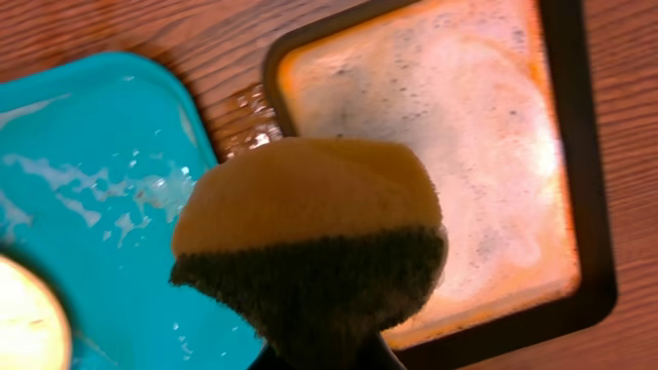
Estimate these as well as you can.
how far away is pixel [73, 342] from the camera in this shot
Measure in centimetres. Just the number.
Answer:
28.3
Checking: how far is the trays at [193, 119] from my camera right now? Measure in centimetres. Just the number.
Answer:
22.4
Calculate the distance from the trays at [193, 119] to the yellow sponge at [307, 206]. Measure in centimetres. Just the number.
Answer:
18.0
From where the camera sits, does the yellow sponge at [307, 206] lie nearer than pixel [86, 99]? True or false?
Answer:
true
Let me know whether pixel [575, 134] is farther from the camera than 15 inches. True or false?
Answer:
false
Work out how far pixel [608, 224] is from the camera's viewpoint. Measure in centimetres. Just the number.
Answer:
22.7
